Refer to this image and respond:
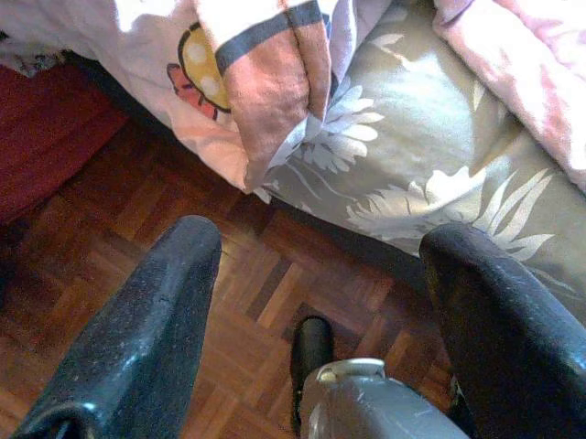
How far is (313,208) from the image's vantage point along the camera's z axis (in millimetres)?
398

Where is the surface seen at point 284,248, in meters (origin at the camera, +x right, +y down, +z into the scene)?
(-0.026, 0.051, 0.686)

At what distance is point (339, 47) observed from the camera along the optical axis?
230mm

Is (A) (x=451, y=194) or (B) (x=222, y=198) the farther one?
(B) (x=222, y=198)

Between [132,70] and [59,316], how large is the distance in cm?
57.3

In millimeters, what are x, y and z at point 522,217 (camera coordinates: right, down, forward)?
(170, -3, 285)

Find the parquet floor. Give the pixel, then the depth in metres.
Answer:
(138, 238), 0.696 metres

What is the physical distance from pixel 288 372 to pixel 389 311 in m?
0.21

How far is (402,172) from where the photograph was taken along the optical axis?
30.3 centimetres

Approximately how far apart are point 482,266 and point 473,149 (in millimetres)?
230

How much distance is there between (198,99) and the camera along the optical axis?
0.28m

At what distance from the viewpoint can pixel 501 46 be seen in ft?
0.84

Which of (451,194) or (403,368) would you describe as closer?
(451,194)

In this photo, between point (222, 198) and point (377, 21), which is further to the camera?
point (222, 198)

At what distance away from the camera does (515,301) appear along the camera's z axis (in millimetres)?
67

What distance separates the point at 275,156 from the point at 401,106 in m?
0.11

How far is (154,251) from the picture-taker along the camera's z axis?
8.0 cm

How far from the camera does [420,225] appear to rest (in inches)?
13.45
